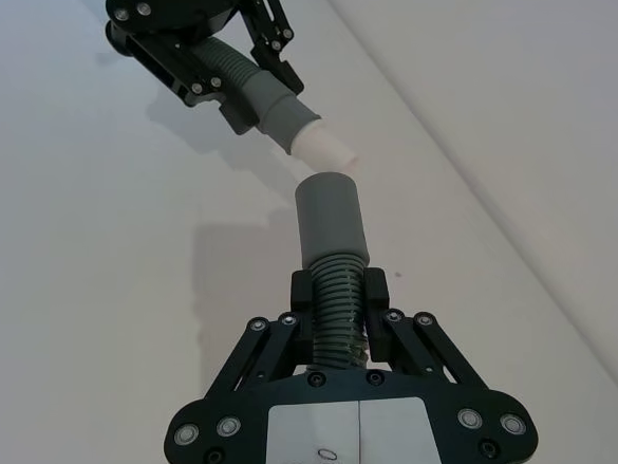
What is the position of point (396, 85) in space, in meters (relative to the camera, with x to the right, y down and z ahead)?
(0.091, -0.152, 0.429)

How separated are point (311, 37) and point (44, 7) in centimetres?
22.5

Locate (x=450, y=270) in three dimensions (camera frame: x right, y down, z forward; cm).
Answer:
(11.1, 3.0, 32.1)

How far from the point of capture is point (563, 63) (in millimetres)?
352

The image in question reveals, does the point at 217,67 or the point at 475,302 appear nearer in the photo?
the point at 217,67

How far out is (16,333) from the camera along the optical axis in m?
0.215

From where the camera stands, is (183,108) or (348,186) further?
(183,108)

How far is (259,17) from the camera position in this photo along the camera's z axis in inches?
7.61

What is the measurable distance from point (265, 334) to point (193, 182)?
17.4cm

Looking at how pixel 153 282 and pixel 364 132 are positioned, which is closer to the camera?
pixel 153 282

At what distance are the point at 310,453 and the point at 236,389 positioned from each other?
3.7 cm

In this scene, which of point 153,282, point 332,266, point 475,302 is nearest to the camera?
point 332,266

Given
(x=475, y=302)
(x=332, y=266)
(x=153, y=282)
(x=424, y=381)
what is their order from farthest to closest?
(x=475, y=302) → (x=153, y=282) → (x=332, y=266) → (x=424, y=381)

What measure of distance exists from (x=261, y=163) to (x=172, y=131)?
0.067 meters

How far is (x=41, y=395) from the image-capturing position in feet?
0.673

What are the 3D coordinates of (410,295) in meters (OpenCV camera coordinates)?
(0.073, 0.046, 0.297)

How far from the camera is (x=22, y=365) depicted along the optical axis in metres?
0.209

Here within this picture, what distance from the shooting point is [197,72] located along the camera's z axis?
0.597ft

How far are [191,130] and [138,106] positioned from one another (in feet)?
0.135

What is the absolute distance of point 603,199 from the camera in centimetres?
36.1

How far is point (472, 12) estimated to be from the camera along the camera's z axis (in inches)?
15.39

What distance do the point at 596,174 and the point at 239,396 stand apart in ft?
1.259

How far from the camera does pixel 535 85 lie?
0.374m
